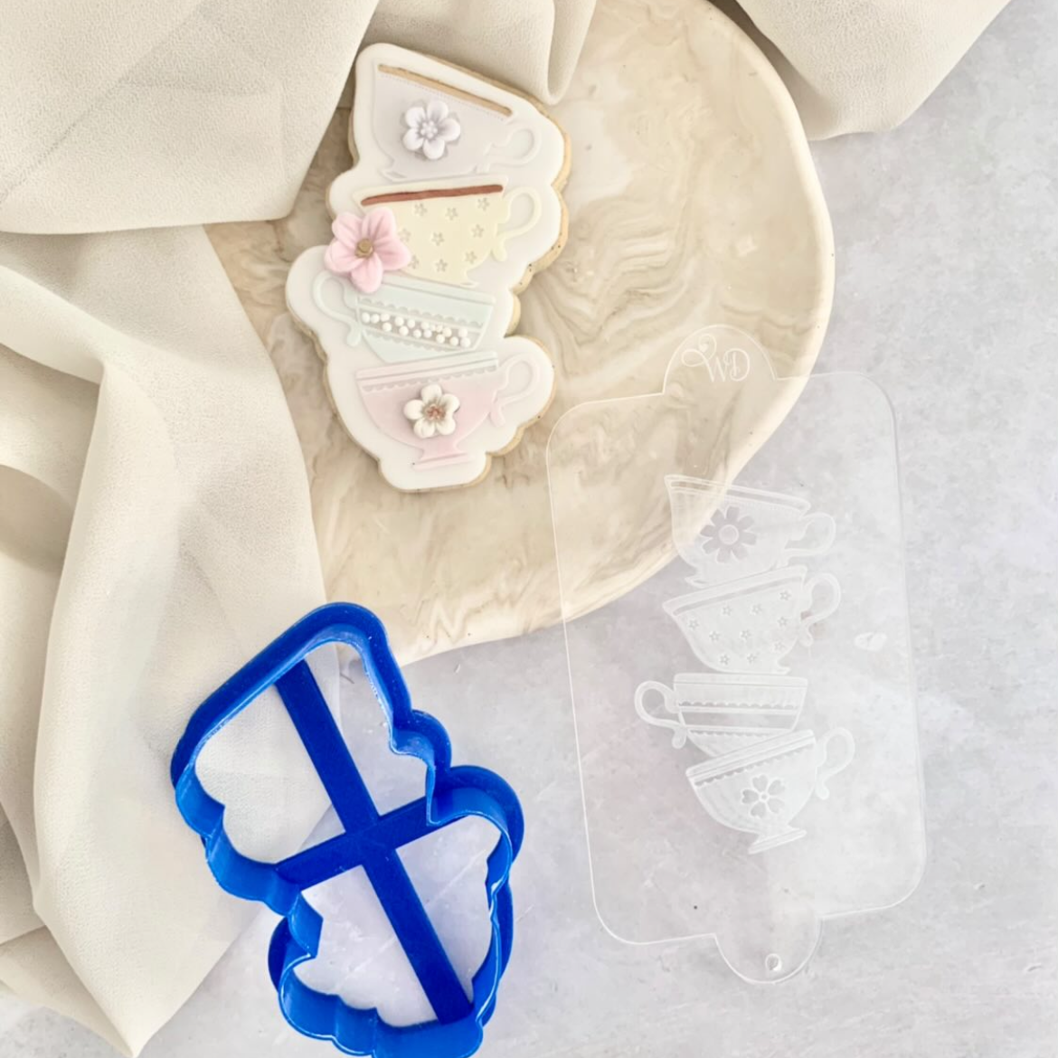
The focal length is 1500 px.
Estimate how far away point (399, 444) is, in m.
0.352
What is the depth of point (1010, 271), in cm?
37.2
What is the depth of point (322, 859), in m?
0.350
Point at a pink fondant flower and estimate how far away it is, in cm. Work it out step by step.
Pixel: (366, 249)
Edge pixels: (341, 274), (394, 218)
Apparent size = sqrt((394 - 341)^2 + (274 - 218)^2) = 77 px
True size ≈ 1.8 cm
Depth = focal length * true size / apparent size = 1500 * 1.8 / 77 = 35.1 cm
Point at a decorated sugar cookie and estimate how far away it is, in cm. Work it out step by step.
Pixel: (436, 267)
Edge pixels: (423, 489), (446, 63)
Apparent size = sqrt((446 - 423)^2 + (489 - 63)^2) = 427 px
True size ≈ 10.0 cm
Depth = focal length * true size / apparent size = 1500 * 10.0 / 427 = 35.1 cm
